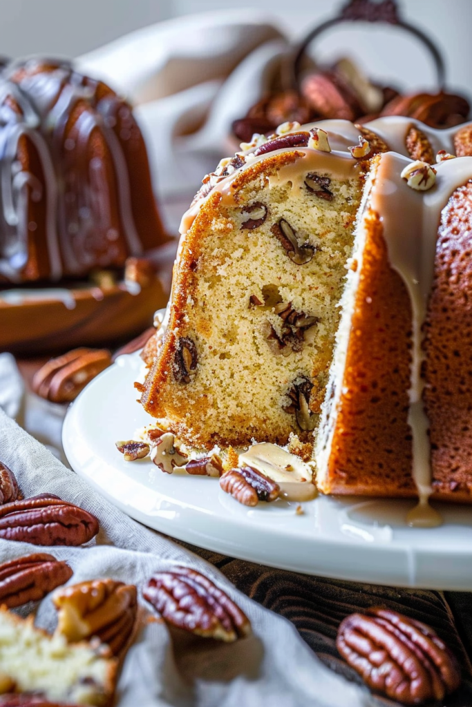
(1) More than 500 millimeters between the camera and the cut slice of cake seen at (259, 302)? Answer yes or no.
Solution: No
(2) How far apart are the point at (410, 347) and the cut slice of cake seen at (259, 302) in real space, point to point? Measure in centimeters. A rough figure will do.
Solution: The Euclidean distance from the point at (410, 347) to the cut slice of cake seen at (259, 302) measures 5 centimeters.
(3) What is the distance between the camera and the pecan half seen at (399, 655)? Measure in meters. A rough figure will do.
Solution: The camera is separated from the pecan half seen at (399, 655) by 0.24 meters.
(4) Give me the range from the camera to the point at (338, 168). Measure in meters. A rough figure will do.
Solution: The z-distance from the camera to the point at (338, 168) is 0.30 meters.
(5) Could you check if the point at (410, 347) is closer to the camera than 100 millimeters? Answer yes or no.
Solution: No
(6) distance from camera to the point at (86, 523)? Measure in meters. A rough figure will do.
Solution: The distance between the lens and the point at (86, 523) is 0.28 meters.
